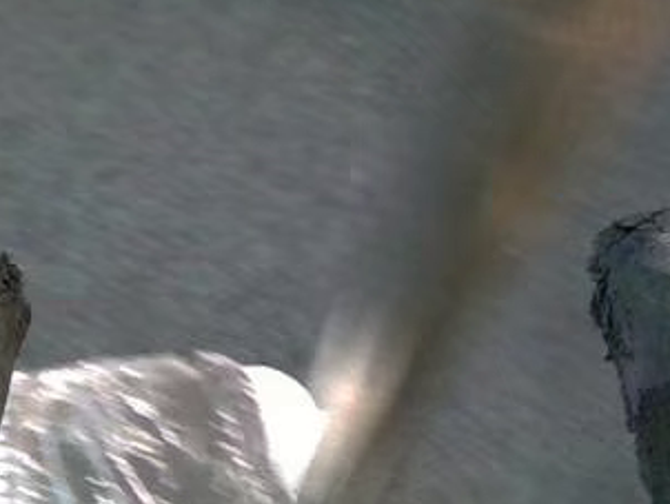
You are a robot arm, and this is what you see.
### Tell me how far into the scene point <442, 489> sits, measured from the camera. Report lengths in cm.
Somewhere near 39.6cm.

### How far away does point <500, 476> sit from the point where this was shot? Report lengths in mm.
Roughly 405mm from the viewpoint.

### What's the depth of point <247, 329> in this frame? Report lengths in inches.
Depth: 17.1in.

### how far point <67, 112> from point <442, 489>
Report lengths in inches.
approx 11.7in

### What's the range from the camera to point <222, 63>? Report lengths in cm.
Depth: 56.1cm.

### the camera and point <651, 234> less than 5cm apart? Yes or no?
No.

